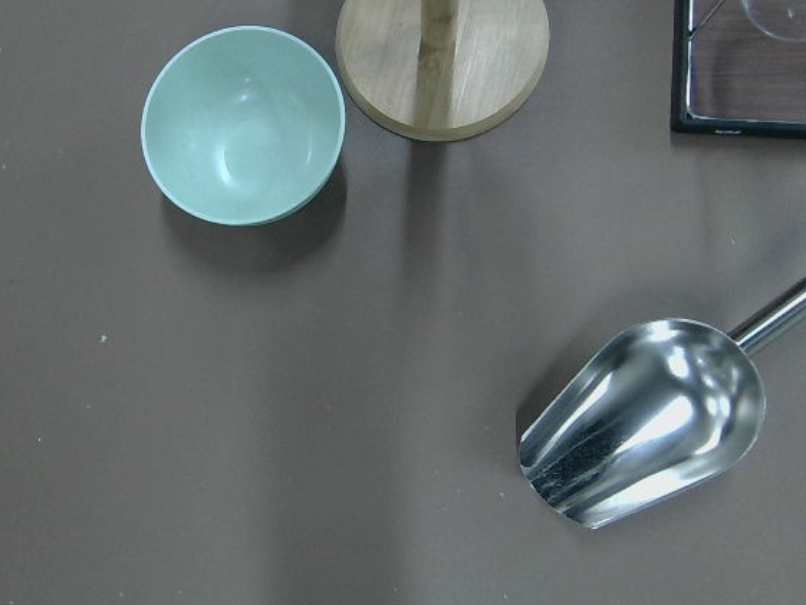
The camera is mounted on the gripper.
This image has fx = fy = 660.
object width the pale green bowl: 13.3 centimetres.
